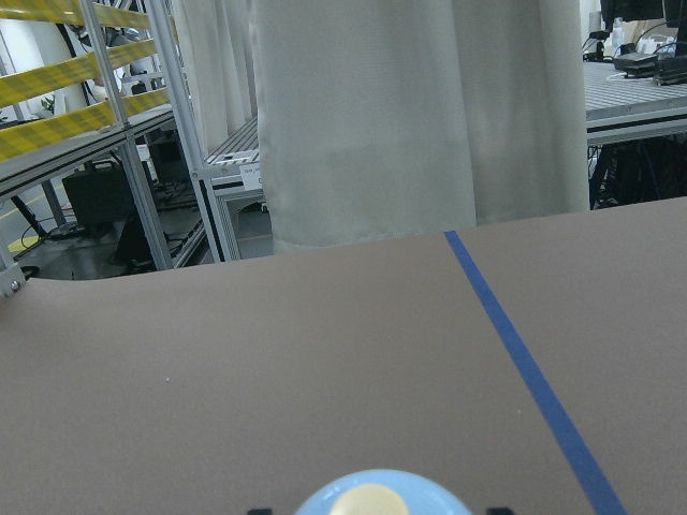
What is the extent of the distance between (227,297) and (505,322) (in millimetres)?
216

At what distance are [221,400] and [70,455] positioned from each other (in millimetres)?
80

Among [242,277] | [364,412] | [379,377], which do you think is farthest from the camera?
[242,277]

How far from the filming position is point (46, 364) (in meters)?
0.35

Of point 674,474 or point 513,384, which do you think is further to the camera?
point 513,384

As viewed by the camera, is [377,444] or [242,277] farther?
[242,277]

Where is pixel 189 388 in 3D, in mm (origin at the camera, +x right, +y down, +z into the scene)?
(-91, 76, 294)

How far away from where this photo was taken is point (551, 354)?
0.27m

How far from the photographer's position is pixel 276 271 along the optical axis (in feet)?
1.42

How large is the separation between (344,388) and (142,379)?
13.3 cm

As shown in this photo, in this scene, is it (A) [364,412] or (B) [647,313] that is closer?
(A) [364,412]

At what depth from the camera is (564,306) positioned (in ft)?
1.02

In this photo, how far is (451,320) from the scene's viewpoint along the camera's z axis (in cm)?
31.6

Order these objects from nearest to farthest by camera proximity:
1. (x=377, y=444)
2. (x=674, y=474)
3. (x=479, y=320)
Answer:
1. (x=674, y=474)
2. (x=377, y=444)
3. (x=479, y=320)

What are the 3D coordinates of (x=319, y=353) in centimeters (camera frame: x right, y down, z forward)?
(-1.5, 5.8, 30.6)

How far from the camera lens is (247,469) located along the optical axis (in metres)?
0.23

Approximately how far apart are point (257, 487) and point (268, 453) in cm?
2.0

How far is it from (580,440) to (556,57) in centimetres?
79.8

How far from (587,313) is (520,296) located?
44mm

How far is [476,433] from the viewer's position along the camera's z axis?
8.91 inches

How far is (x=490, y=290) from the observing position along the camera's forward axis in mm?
344

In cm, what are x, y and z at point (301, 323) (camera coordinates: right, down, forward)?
(-2.9, 4.4, 34.5)

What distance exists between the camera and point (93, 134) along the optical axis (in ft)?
6.01
